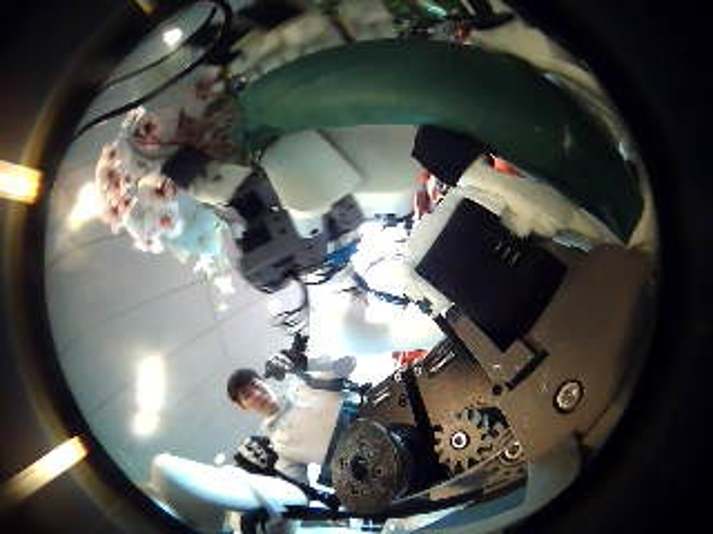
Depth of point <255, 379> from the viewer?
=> Approximately 0.562 m.
